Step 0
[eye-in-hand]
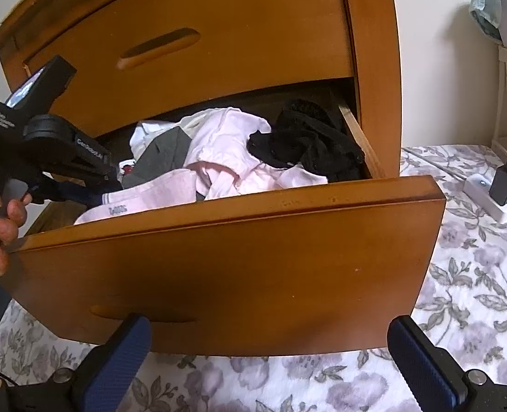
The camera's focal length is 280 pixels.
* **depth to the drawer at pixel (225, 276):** 144 mm
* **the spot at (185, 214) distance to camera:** 129 mm
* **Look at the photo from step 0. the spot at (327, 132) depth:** 209 mm
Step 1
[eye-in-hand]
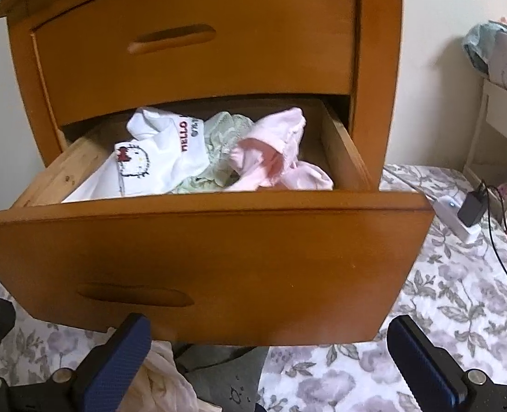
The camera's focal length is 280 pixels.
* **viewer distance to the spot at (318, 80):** 280 mm
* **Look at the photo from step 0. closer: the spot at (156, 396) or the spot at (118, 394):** The spot at (118, 394)
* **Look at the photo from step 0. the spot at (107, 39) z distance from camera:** 243 mm
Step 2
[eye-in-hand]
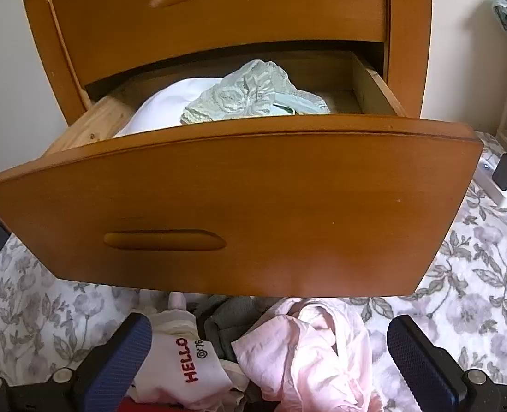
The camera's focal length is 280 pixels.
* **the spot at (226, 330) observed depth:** 253 mm
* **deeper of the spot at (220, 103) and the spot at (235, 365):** The spot at (220, 103)
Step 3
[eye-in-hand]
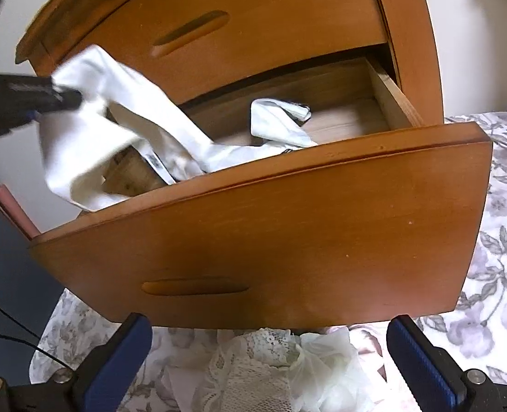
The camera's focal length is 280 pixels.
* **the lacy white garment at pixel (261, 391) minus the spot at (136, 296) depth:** -61 mm
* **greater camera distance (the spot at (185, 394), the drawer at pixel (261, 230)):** The spot at (185, 394)
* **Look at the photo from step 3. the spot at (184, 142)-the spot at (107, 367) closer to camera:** The spot at (107, 367)
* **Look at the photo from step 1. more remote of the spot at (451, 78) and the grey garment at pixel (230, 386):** The spot at (451, 78)
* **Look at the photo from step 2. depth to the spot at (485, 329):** 257 mm
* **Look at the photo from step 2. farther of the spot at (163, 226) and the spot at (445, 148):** The spot at (163, 226)
